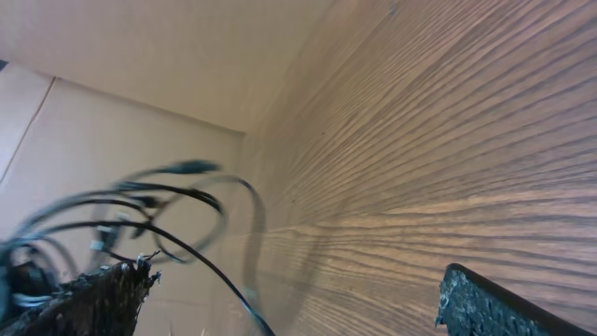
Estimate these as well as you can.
The estimated depth of the spot at x=98, y=155 from the camera is 100.1 cm.
The segment joining the spot at x=322, y=315 and the spot at x=361, y=188 has a length of 14.0 cm.
A string stretched from the spot at x=492, y=268 to the spot at x=98, y=155 would measure 113.8 cm.
